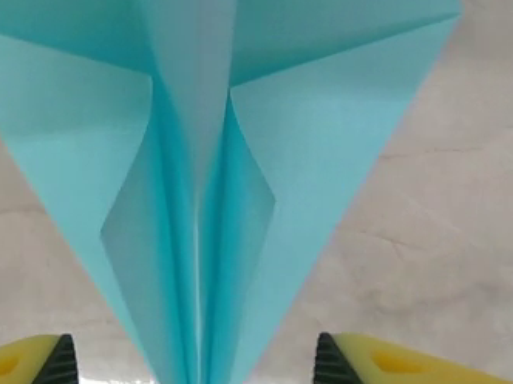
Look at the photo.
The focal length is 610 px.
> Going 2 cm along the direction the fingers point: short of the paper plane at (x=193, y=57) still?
yes
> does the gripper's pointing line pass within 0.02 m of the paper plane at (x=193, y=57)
no
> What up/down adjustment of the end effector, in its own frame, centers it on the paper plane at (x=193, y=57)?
3.5 cm up
